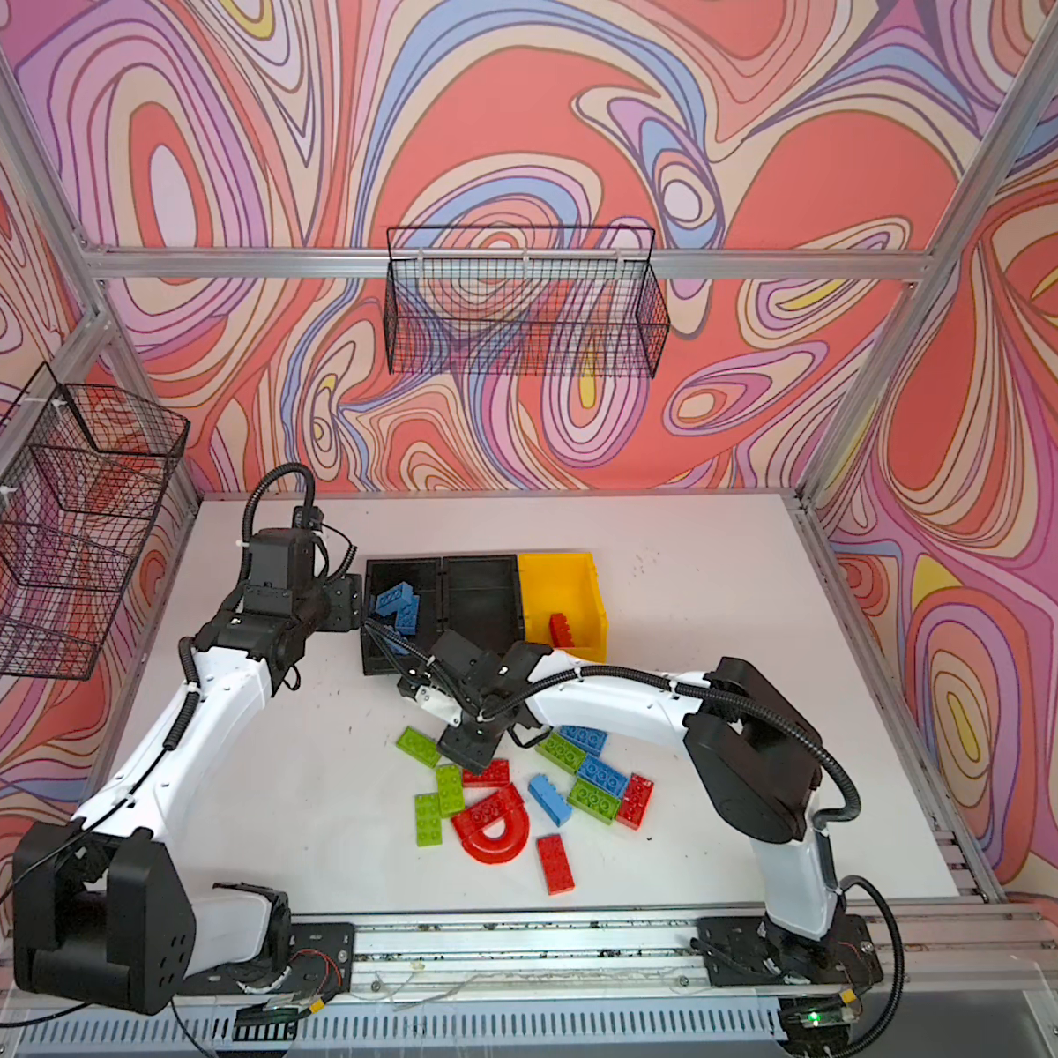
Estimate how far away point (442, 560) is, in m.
1.047
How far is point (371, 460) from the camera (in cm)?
122.6
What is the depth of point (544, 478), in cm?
126.9
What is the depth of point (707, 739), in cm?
49.5
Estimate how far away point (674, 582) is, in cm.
110.3
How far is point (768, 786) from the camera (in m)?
0.498
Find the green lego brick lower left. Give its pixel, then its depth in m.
(428, 803), 0.855 m
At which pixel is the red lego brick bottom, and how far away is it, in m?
(558, 879), 0.793 m
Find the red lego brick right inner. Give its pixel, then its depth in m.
(637, 791), 0.862 m
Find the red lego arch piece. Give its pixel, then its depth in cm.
(506, 803), 84.8 cm
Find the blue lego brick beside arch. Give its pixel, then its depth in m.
(549, 798), 0.846 m
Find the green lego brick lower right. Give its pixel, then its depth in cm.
(591, 800), 85.1 cm
